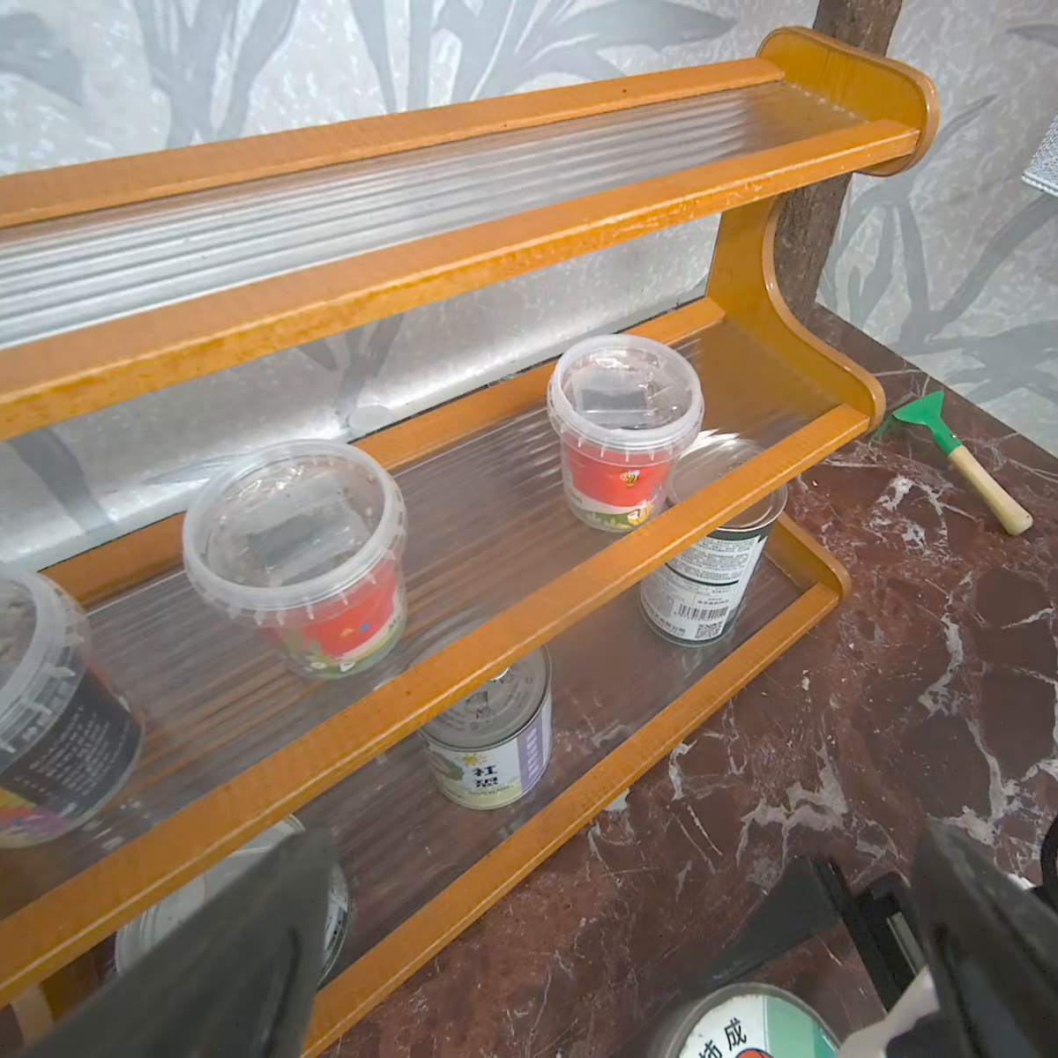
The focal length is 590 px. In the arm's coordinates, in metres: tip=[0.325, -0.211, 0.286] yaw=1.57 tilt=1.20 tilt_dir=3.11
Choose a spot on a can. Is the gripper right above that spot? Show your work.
Can: at (693, 592)
Going straight down, the gripper lands at: (564, 1020)
Offset right in the image ≈ 0.066 m
Offset up in the image ≈ 0.193 m
Image right, in the arm's axes = (cos(yaw), sin(yaw)) = (cos(1.57), sin(1.57)) = (0.001, 1.000)
Image up, in the arm's axes = (-sin(yaw), cos(yaw)) = (-1.000, 0.001)
Move = offset right · image right + offset up · image up = 0.066 · (0.001, 1.000) + 0.193 · (-1.000, 0.001) = (-0.193, 0.066) m
Target = tip + move = (0.325, -0.211) + (-0.193, 0.066) = (0.132, -0.145) m
Length of the move = √((-0.193)² + 0.066²) = 0.204 m
Lined up (within 0.02 m)? 0.204 ≥ 0.02, so no
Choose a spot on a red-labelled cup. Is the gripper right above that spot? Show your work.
Red-labelled cup: at (622, 387)
Going straight down, the gripper lands at: (564, 1020)
Offset right in the image ≈ 0.008 m
Offset up in the image ≈ 0.199 m
Image right, in the arm's axes = (cos(yaw), sin(yaw)) = (cos(1.57), sin(1.57)) = (0.001, 1.000)
Image up, in the arm's axes = (-sin(yaw), cos(yaw)) = (-1.000, 0.001)
Move = offset right · image right + offset up · image up = 0.008 · (0.001, 1.000) + 0.199 · (-1.000, 0.001) = (-0.199, 0.008) m
Target = tip + move = (0.325, -0.211) + (-0.199, 0.008) = (0.126, -0.203) m
Length of the move = √((-0.199)² + 0.008²) = 0.199 m
Lined up (within 0.02 m)? 0.199 ≥ 0.02, so no
